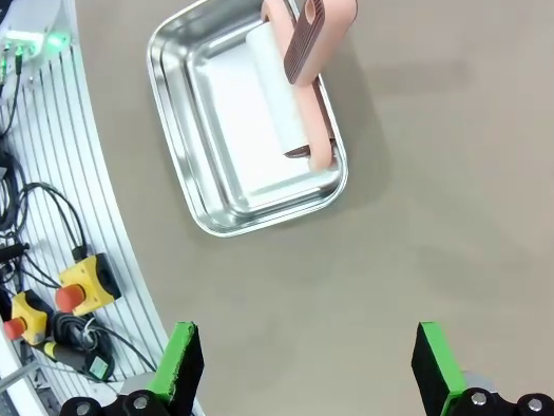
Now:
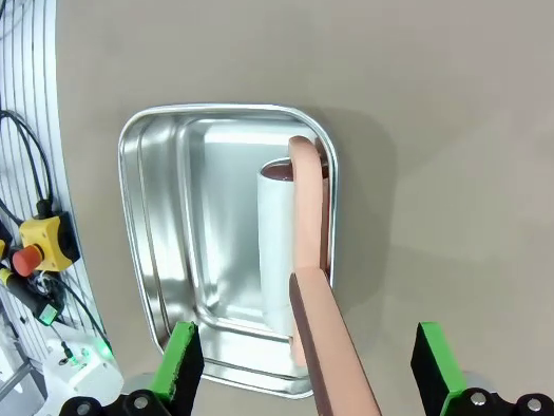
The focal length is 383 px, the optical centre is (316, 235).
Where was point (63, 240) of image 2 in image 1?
[102, 276]
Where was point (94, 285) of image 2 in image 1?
[135, 246]
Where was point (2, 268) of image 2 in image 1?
[47, 343]
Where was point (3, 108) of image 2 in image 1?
[28, 182]
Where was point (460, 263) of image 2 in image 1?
[420, 66]
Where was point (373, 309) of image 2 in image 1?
[374, 135]
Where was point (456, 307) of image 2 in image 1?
[437, 104]
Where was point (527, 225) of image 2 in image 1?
[451, 21]
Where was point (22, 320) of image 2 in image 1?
hidden
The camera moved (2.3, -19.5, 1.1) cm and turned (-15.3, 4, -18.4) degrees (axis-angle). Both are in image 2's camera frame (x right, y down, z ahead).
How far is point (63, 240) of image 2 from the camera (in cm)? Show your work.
Same point in image 1: (102, 276)
Lens distortion: too large to triangulate
Depth by eye ≈ 48.4 cm
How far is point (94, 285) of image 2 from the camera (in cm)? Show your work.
Same point in image 1: (135, 246)
Lens distortion: too large to triangulate
Depth by eye ≈ 32.6 cm
